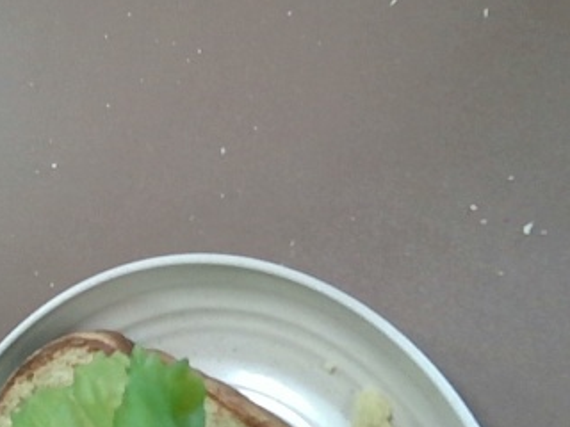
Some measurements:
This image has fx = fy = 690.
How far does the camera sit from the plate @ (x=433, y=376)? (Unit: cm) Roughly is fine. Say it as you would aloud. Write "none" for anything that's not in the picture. Eighteen centimetres.
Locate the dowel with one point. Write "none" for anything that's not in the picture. none
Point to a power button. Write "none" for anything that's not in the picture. none
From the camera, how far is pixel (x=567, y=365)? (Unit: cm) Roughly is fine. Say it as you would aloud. Twenty centimetres.
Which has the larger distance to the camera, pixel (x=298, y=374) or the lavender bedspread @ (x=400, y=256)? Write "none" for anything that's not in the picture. none
